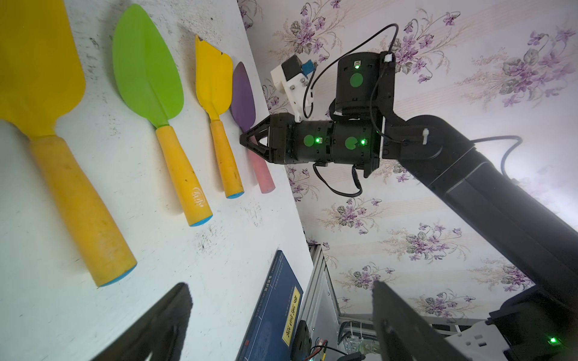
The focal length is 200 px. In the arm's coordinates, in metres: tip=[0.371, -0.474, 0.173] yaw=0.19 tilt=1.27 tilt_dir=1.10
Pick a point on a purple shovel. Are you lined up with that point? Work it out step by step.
Purple shovel: pixel (241, 103)
Spot straight below the gripper: (107, 282)
Error right in the picture ≈ 0.121 m
Error up in the picture ≈ 0.260 m
Picture right, in the arm's axes = (cos(yaw), sin(yaw)) = (cos(0.19), sin(0.19)) = (0.982, 0.189)
Picture up, in the arm's axes = (-sin(yaw), cos(yaw)) = (-0.189, 0.982)
Move = error right * picture right + error up * picture up = 0.121 * (0.982, 0.189) + 0.260 * (-0.189, 0.982) = (0.070, 0.278) m
Target = tip + move = (0.371, -0.474) + (0.070, 0.278) = (0.441, -0.196) m
Length of the move = sqrt(0.070^2 + 0.278^2) = 0.287 m
Lined up (within 0.02 m)? 0.287 >= 0.02, so no
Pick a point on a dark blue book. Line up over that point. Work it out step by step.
Dark blue book: pixel (269, 335)
Spot straight below the gripper: (107, 282)
Error right in the picture ≈ 0.244 m
Error up in the picture ≈ -0.087 m
Picture right, in the arm's axes = (cos(yaw), sin(yaw)) = (cos(0.19), sin(0.19)) = (0.982, 0.189)
Picture up, in the arm's axes = (-sin(yaw), cos(yaw)) = (-0.189, 0.982)
Move = error right * picture right + error up * picture up = 0.244 * (0.982, 0.189) + (-0.087) * (-0.189, 0.982) = (0.256, -0.039) m
Target = tip + move = (0.371, -0.474) + (0.256, -0.039) = (0.627, -0.513) m
Length of the move = sqrt(0.256^2 + (-0.039)^2) = 0.259 m
Lined up before moving (within 0.02 m)? 0.259 >= 0.02, so no
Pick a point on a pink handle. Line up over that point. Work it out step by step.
Pink handle: pixel (268, 182)
Spot straight below the gripper: (107, 282)
Error right in the picture ≈ 0.188 m
Error up in the picture ≈ 0.140 m
Picture right, in the arm's axes = (cos(yaw), sin(yaw)) = (cos(0.19), sin(0.19)) = (0.982, 0.189)
Picture up, in the arm's axes = (-sin(yaw), cos(yaw)) = (-0.189, 0.982)
Move = error right * picture right + error up * picture up = 0.188 * (0.982, 0.189) + 0.140 * (-0.189, 0.982) = (0.158, 0.173) m
Target = tip + move = (0.371, -0.474) + (0.158, 0.173) = (0.529, -0.301) m
Length of the move = sqrt(0.158^2 + 0.173^2) = 0.234 m
Lined up before moving (within 0.02 m)? 0.234 >= 0.02, so no
